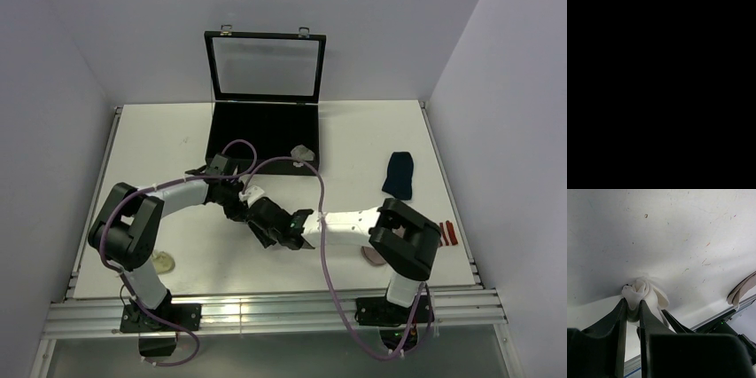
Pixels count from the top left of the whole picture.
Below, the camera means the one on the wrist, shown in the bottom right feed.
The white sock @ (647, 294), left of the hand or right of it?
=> Right.
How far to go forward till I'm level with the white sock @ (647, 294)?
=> Approx. 1.0 cm.
